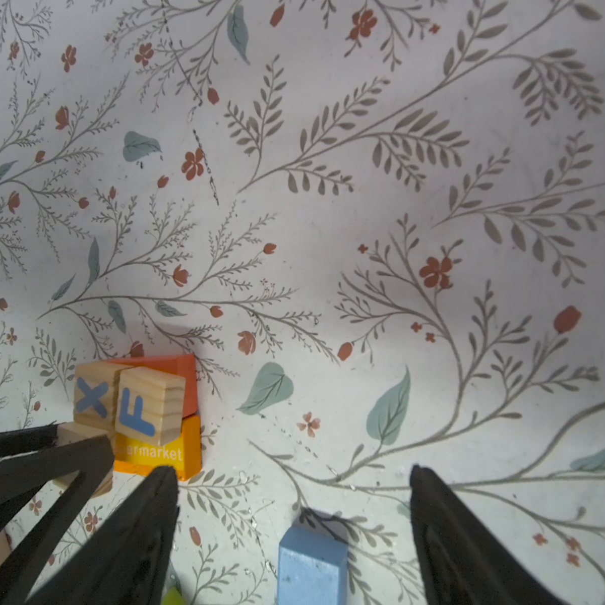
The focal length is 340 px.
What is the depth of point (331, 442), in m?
0.158
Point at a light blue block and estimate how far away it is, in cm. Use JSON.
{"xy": [311, 566], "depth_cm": 14.6}
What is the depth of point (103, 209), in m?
0.223
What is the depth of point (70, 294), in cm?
23.3
